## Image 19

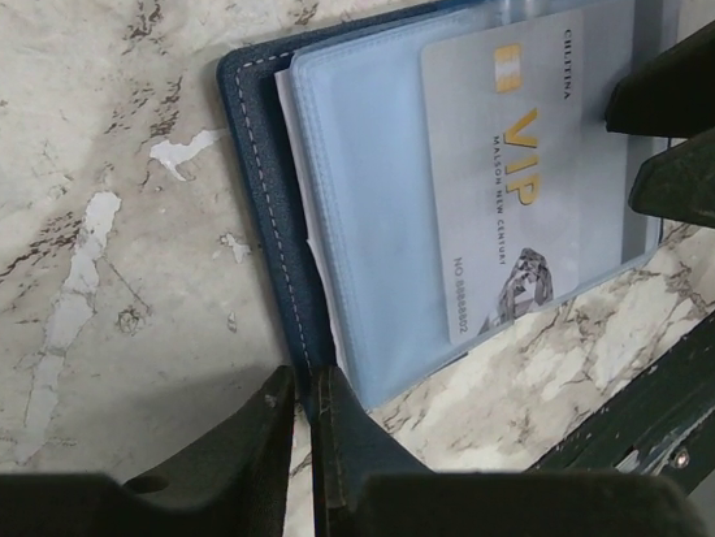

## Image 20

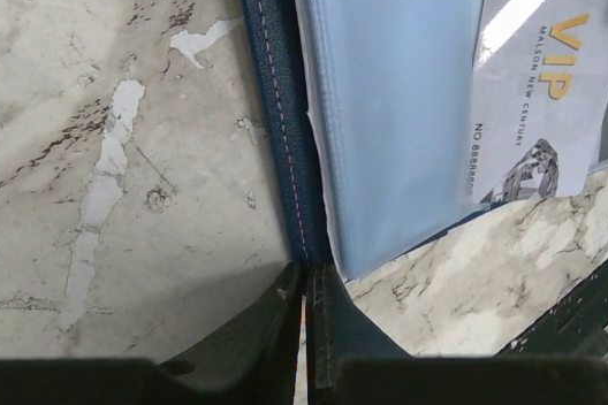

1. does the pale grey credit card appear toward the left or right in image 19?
right
